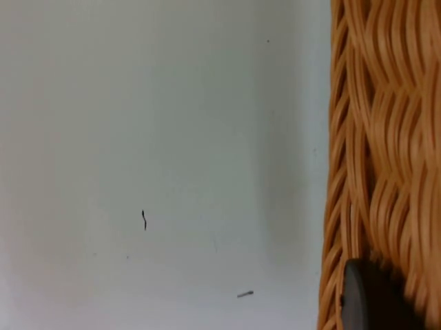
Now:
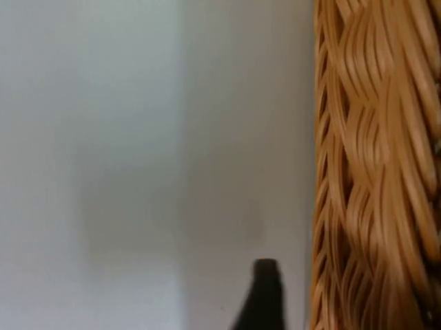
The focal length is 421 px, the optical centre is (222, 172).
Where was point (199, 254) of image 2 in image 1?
[91, 126]
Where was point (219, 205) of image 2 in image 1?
[101, 102]
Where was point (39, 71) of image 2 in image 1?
[3, 32]
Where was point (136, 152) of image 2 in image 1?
[53, 71]
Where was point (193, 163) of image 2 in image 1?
[85, 78]
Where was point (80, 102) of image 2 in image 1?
[24, 46]
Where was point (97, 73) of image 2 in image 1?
[31, 32]
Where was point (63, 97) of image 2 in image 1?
[15, 44]
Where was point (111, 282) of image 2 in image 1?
[44, 136]
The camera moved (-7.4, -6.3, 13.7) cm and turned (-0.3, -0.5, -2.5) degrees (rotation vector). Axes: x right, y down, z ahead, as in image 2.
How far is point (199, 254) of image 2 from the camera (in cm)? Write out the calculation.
Same point in image 1: (91, 126)
Lens distortion: small
Without the rotation = (91, 126) rotated by (0.3, 0.5, 2.5) degrees = (97, 118)
Disparity in y = 118 - 254 = -136 px
Pixels from centre = 118 - 172 = -54 px
Depth = (focal length · move down - pixels from centre · move ahead) / disparity = (421 · (-6.3) - (-54) · 13.7) / (-136) = (-2652.3 - (-739.8)) / (-136) = -1912.5 / (-136) = 14.1 cm
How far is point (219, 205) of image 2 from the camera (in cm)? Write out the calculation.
Same point in image 1: (101, 102)
Lens distortion: small
Without the rotation = (101, 102) rotated by (0.3, 0.5, 2.5) degrees = (108, 95)
Disparity in x = 108 - 219 = -111 px
Pixels from centre = 108 - 222 = -114 px
Depth = (focal length · move right - pixels from centre · move ahead) / disparity = (421 · (-7.4) - (-114) · 13.7) / (-111) = (-3115.4 - (-1561.8)) / (-111) = -1553.6 / (-111) = 14.0 cm
